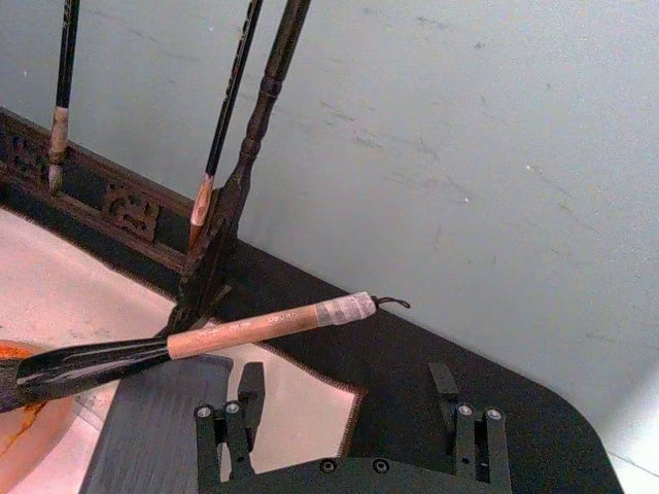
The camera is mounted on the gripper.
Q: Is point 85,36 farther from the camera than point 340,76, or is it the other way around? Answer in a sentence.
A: Point 85,36 is farther.
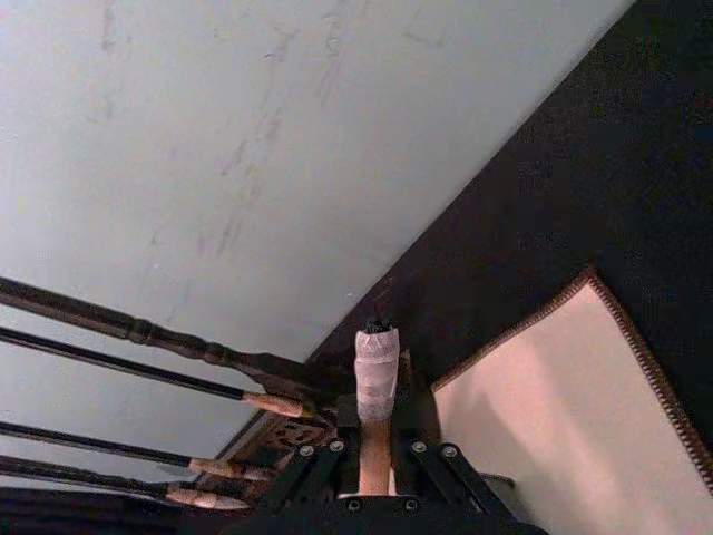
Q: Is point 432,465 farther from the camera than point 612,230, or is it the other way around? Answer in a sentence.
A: Point 612,230 is farther.
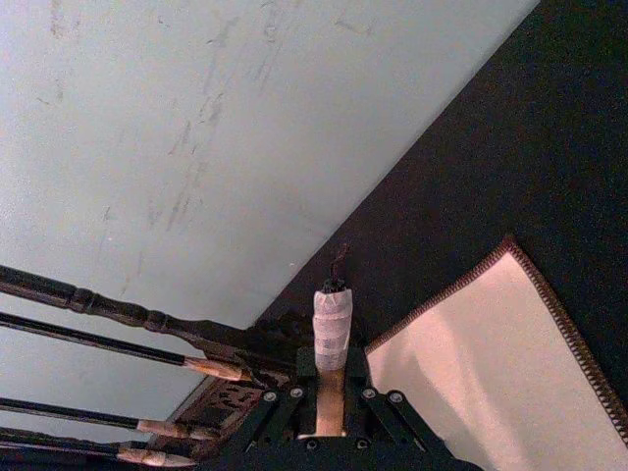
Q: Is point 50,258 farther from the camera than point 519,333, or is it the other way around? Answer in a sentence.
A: Point 50,258 is farther.
